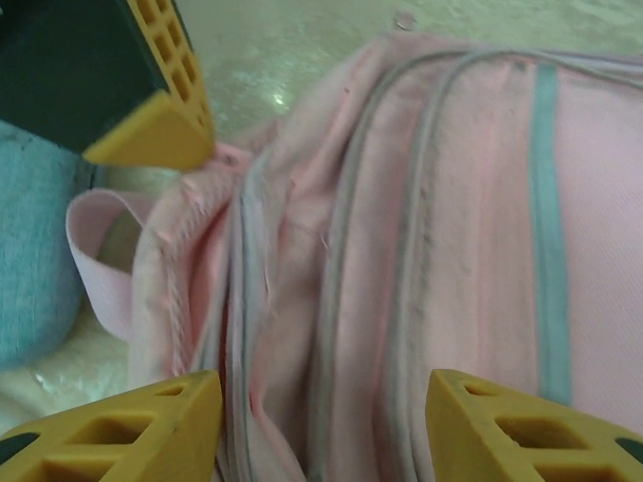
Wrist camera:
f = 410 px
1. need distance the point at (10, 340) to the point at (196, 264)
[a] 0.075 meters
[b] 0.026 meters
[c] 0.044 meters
a
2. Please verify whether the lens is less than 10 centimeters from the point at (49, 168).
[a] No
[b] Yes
a
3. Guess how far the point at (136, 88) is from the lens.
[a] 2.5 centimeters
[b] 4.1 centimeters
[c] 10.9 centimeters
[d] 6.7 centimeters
c
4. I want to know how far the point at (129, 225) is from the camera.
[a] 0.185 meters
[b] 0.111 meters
a
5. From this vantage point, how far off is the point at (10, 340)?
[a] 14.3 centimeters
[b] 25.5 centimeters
a
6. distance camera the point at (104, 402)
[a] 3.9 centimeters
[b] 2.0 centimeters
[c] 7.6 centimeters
c
